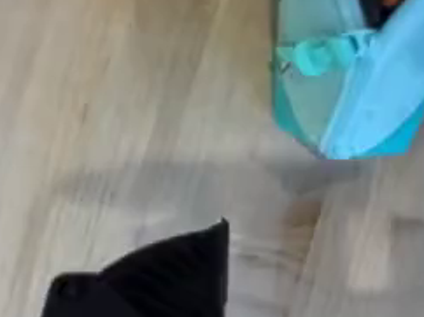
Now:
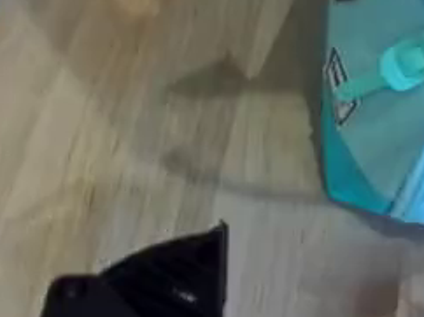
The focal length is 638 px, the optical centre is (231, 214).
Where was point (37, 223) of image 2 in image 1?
[42, 130]
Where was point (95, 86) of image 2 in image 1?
[89, 5]
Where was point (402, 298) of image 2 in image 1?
[327, 206]
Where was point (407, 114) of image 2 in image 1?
[320, 88]
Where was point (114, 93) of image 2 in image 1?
[105, 12]
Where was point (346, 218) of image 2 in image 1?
[289, 140]
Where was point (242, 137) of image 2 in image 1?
[212, 60]
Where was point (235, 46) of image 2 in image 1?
out of view
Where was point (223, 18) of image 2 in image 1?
out of view
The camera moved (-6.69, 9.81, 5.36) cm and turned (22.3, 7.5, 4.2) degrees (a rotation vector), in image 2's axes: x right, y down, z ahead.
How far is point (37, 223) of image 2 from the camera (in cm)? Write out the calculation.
Same point in image 1: (42, 130)
Lens distortion: small
With the camera's turn undone = (42, 130) rotated by (-22.3, -7.5, -4.2) degrees = (-58, 404)
Parallax in y = 404 − 223 = 181 px
Pixels from centre = 404 − 214 = 190 px
Depth = (focal length × move down − pixels from centre × move ahead) / parallax = (638 × 9.81 − 190 × 5.36) / 181 = (6258.78 − 1018.4) / 181 = 5240.38 / 181 = 29.0 cm
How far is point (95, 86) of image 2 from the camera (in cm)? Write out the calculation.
Same point in image 1: (89, 5)
Lens distortion: small
With the camera's turn undone = (89, 5) rotated by (-22.3, -7.5, -4.2) degrees = (0, 271)
Parallax in y = 271 − 86 = 185 px
Pixels from centre = 271 − 214 = 57 px
Depth = (focal length × move down − pixels from centre × move ahead) / parallax = (638 × 9.81 − 57 × 5.36) / 185 = (6258.78 − 305.52) / 185 = 5953.26 / 185 = 32.2 cm
